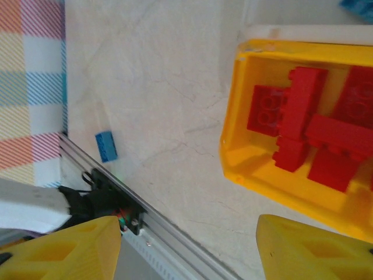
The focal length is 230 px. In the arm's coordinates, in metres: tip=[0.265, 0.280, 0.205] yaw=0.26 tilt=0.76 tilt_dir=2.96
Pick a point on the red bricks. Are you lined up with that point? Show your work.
Red bricks: pixel (309, 122)
Spot straight below the gripper: (296, 156)
Gap right in the image ≈ 0.006 m
Gap up in the image ≈ 0.030 m
Image right, in the arm's axes = (cos(yaw), sin(yaw)) = (cos(0.26), sin(0.26)) = (0.966, 0.257)
Image up, in the arm's axes = (-sin(yaw), cos(yaw)) = (-0.257, 0.966)
Move = gap right · image right + gap up · image up = 0.006 · (0.966, 0.257) + 0.030 · (-0.257, 0.966) = (-0.002, 0.031) m
New position = tip + move = (0.265, 0.280) + (-0.002, 0.031) = (0.263, 0.311) m
Distance to move = √((-0.002)² + 0.031²) = 0.031 m
Lined up (within 0.02 m)? 0.031 ≥ 0.02, so no
